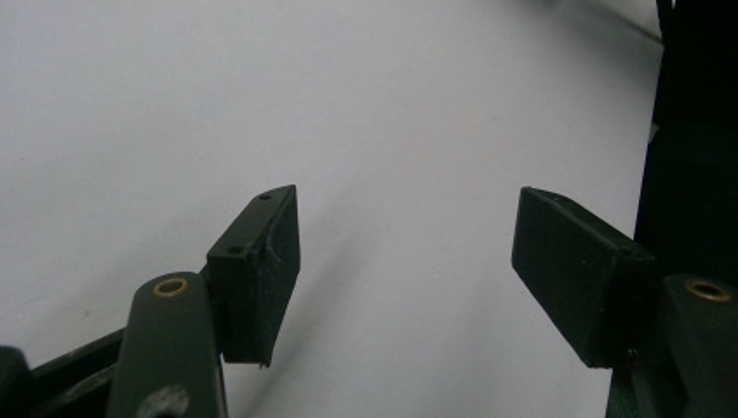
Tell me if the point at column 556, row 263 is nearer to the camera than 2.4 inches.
Nope.
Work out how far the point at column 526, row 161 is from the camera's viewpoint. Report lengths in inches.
8.9 inches.
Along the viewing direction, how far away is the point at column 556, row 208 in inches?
3.6 inches.
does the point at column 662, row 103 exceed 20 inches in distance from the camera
Nope.
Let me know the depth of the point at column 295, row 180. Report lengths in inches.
6.8 inches.
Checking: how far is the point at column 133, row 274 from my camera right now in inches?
5.3 inches.
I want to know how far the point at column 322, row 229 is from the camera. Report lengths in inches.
6.5 inches.
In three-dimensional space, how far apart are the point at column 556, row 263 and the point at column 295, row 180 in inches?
4.6 inches.
